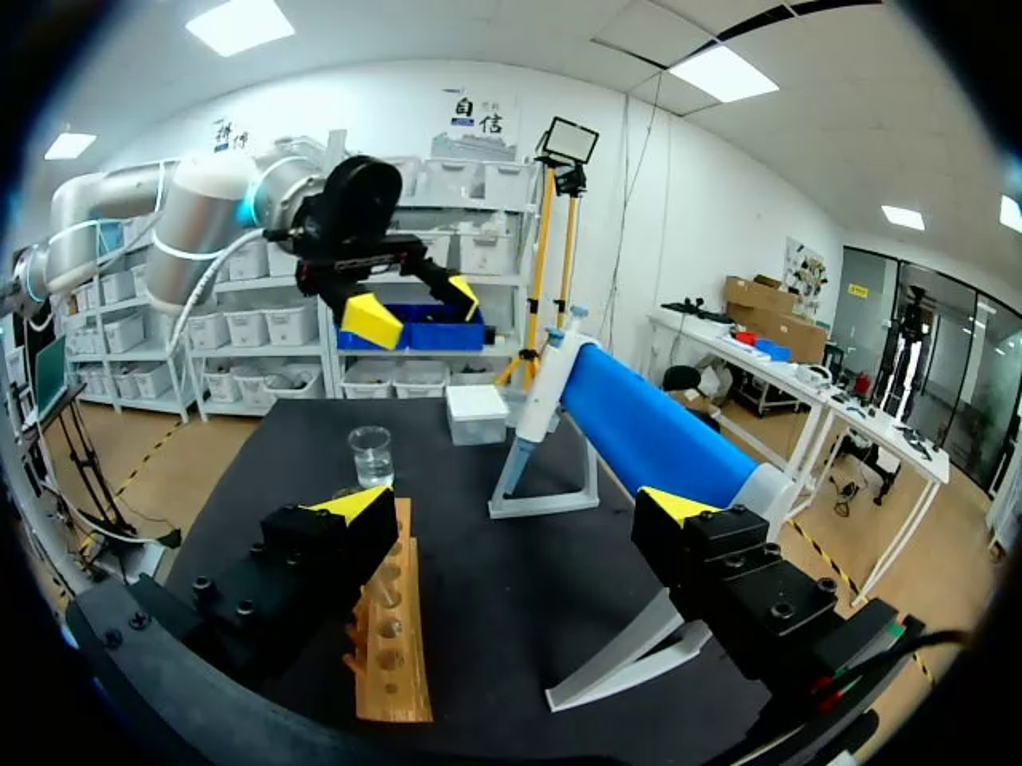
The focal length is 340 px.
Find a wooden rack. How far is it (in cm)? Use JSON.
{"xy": [392, 639], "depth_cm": 18.6}
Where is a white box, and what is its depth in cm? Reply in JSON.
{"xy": [478, 410], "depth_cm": 61.4}
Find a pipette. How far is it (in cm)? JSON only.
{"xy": [534, 407], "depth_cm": 33.9}
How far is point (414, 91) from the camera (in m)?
1.683
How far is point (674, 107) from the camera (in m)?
2.000
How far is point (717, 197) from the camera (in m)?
2.486
